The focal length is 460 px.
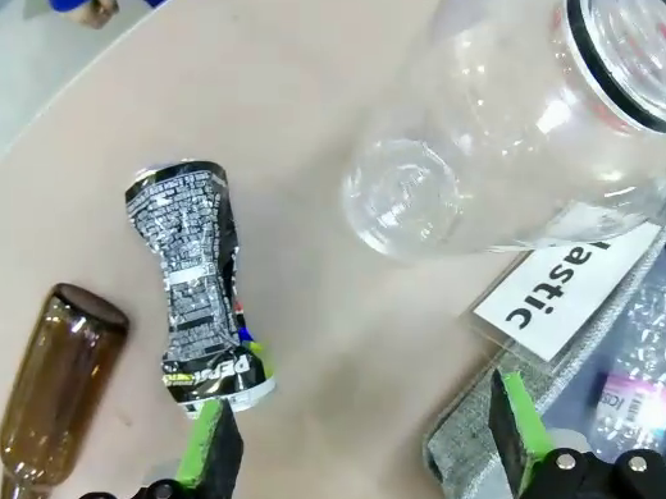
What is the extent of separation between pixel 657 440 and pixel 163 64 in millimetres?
416

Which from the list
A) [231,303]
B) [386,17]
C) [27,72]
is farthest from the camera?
[27,72]

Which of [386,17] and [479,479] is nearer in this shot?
[479,479]

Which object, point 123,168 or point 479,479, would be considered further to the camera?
point 123,168

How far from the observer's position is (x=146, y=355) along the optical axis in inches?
10.31

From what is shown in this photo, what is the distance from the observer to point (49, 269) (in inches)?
10.13

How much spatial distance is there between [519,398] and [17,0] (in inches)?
65.32

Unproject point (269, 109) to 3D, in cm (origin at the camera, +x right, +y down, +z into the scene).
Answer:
(-4.0, -8.8, 28.1)

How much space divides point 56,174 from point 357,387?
236 mm

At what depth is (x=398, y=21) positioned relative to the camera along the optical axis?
295 mm

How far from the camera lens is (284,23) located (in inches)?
11.28

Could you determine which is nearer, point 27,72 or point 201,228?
point 201,228

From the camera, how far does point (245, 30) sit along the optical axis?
283 mm

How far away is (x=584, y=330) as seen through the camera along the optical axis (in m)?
0.21

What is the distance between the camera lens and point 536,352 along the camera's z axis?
22.7cm

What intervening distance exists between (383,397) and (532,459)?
0.608 feet

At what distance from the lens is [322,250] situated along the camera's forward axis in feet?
0.91

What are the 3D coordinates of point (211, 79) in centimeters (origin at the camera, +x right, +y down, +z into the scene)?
(-7.7, -10.9, 27.8)

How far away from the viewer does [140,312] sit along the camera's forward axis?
0.863 ft

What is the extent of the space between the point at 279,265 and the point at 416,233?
87mm

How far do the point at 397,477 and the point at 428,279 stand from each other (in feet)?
0.43

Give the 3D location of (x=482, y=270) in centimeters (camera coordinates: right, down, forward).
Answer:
(9.6, 1.3, 29.0)

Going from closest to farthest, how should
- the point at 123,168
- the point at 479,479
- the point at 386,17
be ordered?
the point at 479,479 < the point at 123,168 < the point at 386,17
